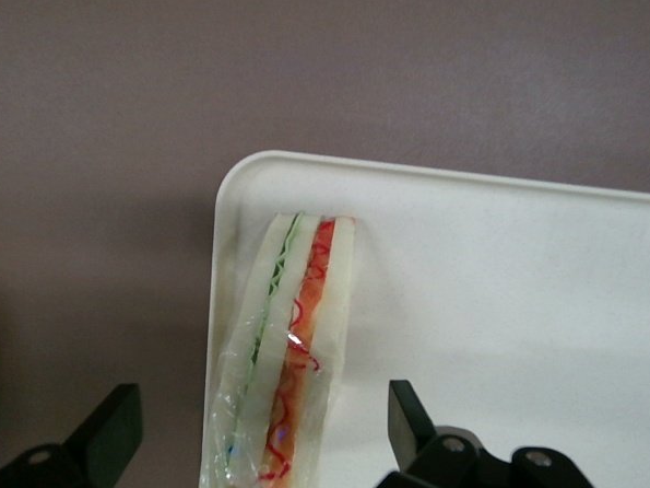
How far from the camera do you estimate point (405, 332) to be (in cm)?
25.7

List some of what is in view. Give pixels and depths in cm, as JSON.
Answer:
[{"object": "sandwich", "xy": [295, 332], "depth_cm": 21.1}, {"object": "cream tray", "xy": [493, 287], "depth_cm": 24.7}]

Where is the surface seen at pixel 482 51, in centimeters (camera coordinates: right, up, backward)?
(8.5, 10.3, -22.9)

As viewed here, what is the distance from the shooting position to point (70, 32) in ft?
0.820

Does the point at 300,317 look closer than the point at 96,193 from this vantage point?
Yes

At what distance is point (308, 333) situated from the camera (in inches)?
8.34

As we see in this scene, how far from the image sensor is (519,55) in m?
0.228

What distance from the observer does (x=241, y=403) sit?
0.188 m

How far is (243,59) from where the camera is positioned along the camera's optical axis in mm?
243

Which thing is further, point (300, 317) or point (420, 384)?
point (420, 384)

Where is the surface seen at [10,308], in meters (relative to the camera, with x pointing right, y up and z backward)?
(-0.217, -0.044, -0.287)

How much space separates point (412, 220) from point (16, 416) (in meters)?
0.313

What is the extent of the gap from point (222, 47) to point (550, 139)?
0.191 m

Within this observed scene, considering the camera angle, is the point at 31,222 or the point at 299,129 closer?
the point at 299,129

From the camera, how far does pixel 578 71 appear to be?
22.6 cm

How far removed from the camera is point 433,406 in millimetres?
264

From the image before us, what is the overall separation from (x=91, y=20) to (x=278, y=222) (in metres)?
0.162

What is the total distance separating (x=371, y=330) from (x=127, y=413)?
6.17 inches
